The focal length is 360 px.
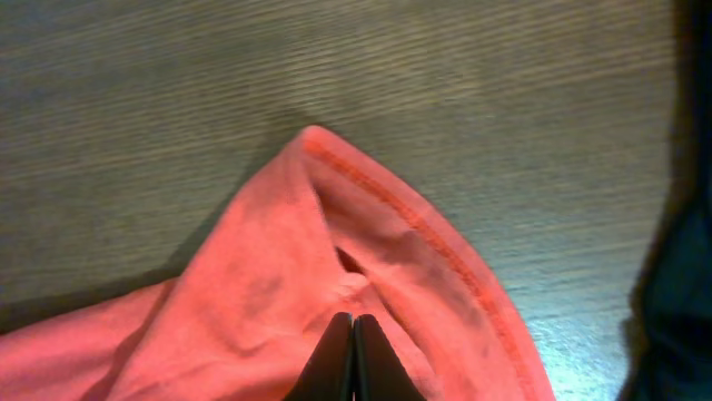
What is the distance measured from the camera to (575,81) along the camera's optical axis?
152mm

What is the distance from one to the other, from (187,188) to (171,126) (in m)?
0.03

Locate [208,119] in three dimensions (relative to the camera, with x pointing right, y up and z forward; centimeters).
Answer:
(-6.6, 3.6, 16.4)

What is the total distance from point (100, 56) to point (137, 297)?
114 millimetres

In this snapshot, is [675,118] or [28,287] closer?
[675,118]

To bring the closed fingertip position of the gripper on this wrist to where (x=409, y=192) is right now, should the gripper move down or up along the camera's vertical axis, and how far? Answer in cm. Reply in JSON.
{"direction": "up", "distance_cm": 3.8}

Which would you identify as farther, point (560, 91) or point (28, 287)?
point (28, 287)

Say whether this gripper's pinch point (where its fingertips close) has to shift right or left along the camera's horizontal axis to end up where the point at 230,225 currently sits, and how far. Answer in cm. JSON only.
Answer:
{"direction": "left", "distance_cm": 5.4}

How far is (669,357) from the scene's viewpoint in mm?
154

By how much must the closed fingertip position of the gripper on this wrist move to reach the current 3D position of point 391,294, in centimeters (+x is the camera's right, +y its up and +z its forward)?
(1.7, -0.7, 6.4)

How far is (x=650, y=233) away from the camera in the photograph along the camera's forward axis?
15.7cm

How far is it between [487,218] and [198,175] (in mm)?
133

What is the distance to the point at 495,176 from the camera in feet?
0.52

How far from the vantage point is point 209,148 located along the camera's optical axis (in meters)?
0.17

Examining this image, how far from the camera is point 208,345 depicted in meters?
0.17

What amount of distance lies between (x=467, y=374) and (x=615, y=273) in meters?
0.08

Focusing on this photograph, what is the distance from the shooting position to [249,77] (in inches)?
6.31

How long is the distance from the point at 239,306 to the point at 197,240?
38mm

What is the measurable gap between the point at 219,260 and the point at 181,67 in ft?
0.29

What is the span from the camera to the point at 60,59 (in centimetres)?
16.5

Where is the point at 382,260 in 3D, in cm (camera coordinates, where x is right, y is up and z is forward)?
(1.3, -2.7, 15.9)

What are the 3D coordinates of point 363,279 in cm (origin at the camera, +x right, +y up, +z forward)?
(0.5, -3.5, 15.8)

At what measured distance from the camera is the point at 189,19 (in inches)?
6.26

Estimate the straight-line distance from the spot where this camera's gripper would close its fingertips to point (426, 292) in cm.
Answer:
7.1
